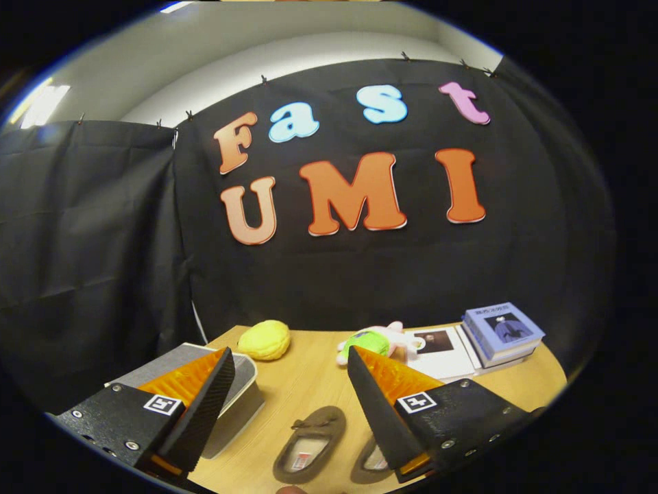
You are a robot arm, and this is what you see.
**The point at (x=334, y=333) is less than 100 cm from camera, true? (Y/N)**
Y

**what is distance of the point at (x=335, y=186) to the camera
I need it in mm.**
about 829 mm

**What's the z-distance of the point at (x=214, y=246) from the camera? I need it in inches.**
about 40.4 in

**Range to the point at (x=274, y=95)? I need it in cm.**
about 86.1 cm

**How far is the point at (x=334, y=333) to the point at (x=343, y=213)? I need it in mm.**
about 498 mm

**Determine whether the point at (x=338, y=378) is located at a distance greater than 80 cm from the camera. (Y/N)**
N

